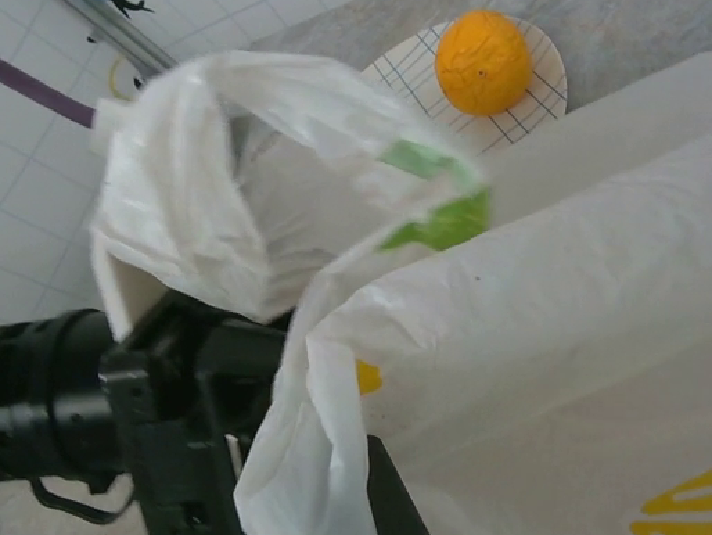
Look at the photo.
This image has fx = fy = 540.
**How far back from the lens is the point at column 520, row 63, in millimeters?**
around 377mm

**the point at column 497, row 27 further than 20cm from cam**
yes

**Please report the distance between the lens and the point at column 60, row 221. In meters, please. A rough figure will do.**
around 0.77m

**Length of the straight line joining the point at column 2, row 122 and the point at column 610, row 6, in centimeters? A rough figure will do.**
around 74cm

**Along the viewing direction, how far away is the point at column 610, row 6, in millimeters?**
around 401mm

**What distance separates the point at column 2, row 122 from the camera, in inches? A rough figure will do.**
around 28in

